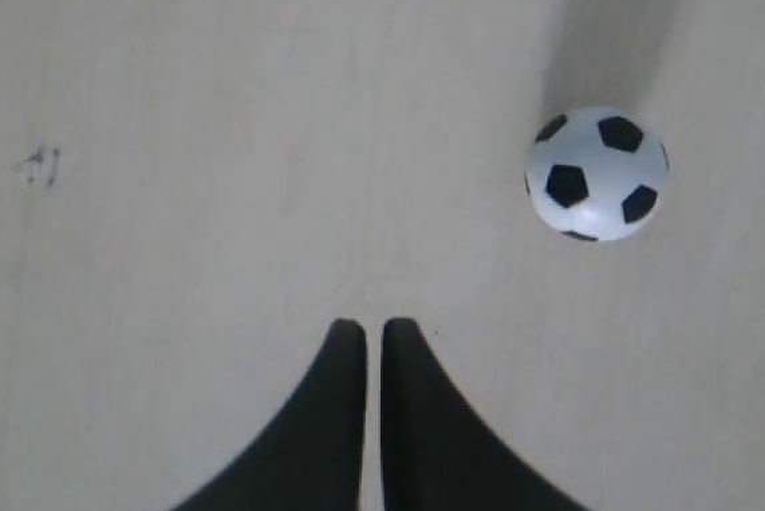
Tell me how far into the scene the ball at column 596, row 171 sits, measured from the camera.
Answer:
approximately 15.8 centimeters
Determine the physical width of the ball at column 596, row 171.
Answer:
approximately 3.4 centimeters
